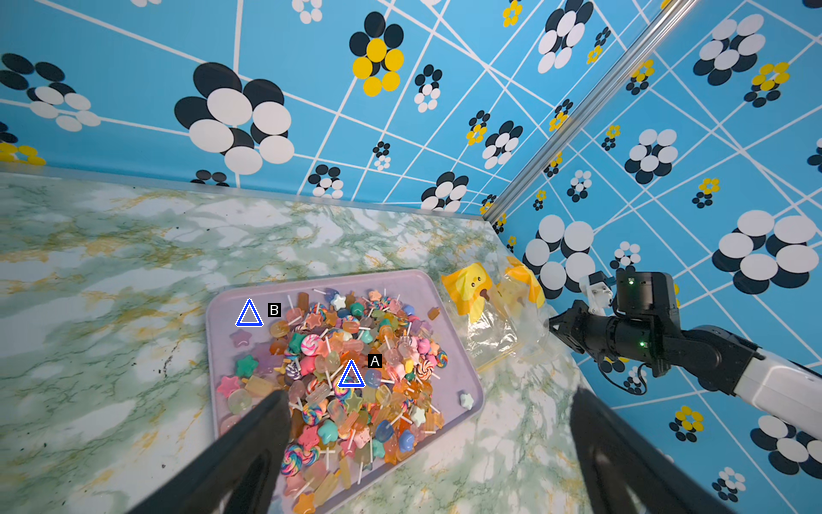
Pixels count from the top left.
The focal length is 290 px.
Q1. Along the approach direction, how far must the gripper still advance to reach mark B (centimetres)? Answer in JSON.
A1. {"estimate_cm": 25}

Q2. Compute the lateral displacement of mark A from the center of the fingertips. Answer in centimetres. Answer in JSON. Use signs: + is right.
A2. {"right_cm": -10}

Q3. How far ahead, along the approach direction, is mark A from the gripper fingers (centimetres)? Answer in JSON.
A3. {"estimate_cm": 20}

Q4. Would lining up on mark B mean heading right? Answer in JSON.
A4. {"estimate": false}

